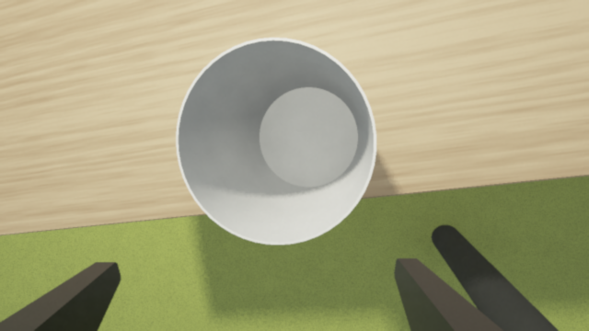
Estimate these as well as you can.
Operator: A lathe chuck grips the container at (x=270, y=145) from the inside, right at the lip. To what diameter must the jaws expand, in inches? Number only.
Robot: 5.3
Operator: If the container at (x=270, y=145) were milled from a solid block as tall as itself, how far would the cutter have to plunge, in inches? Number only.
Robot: 6.5
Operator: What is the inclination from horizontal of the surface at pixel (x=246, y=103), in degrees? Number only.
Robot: 86
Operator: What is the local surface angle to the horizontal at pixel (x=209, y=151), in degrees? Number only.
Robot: 89
